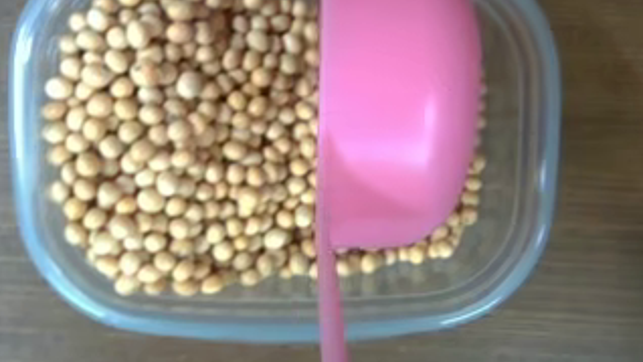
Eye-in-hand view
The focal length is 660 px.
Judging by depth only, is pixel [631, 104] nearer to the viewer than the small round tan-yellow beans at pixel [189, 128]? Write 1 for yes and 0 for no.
0
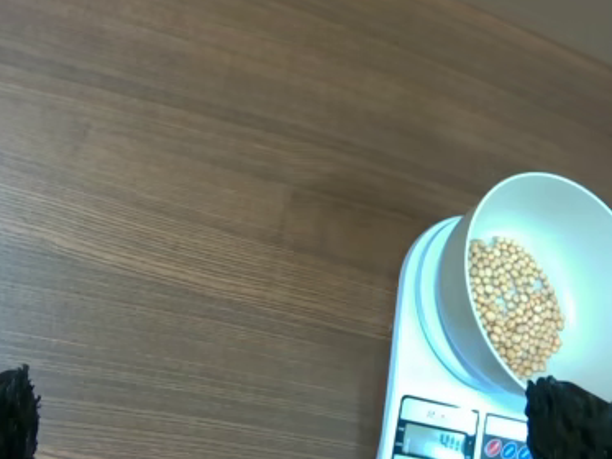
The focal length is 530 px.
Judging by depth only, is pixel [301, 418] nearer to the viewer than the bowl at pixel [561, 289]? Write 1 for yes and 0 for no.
1
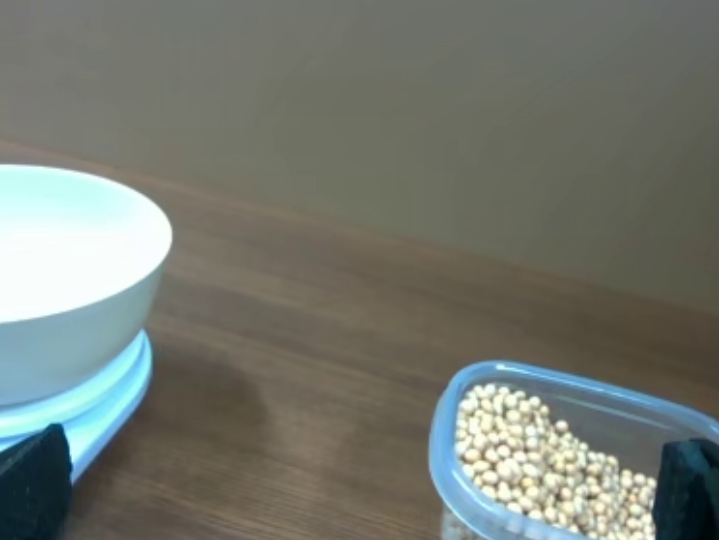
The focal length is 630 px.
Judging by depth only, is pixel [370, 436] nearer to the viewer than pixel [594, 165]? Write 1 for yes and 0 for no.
1
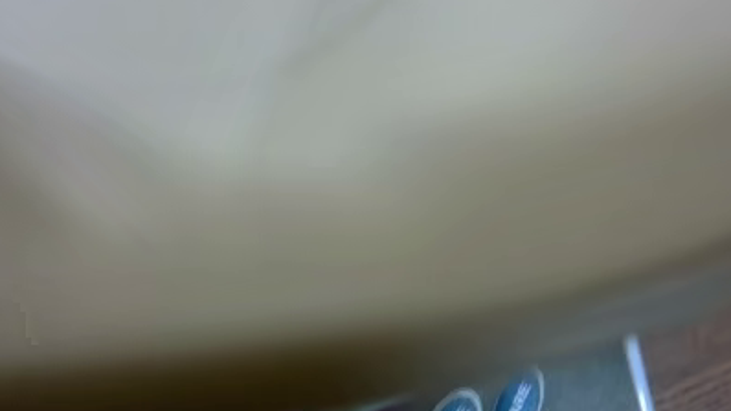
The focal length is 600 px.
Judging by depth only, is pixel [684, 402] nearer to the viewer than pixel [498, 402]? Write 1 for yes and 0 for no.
0
